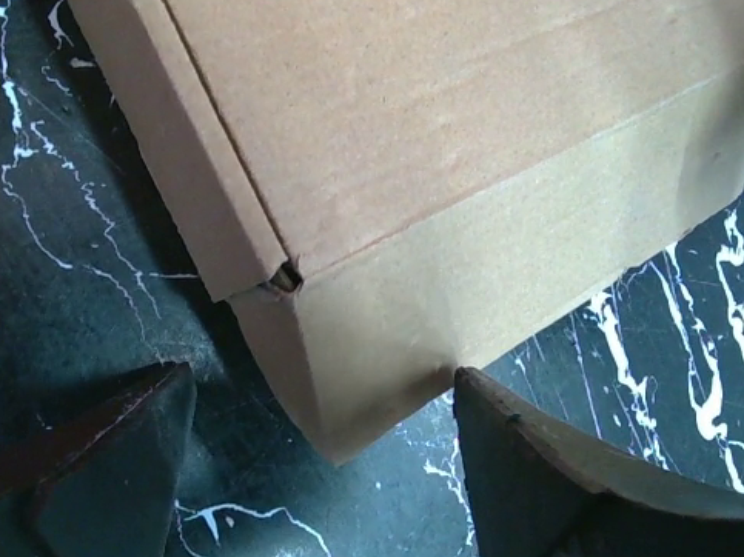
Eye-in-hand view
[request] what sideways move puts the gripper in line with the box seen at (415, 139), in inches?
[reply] For the box seen at (415, 139): 0.8in right.
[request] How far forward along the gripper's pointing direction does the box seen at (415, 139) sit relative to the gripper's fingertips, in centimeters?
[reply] 2.7cm or so.
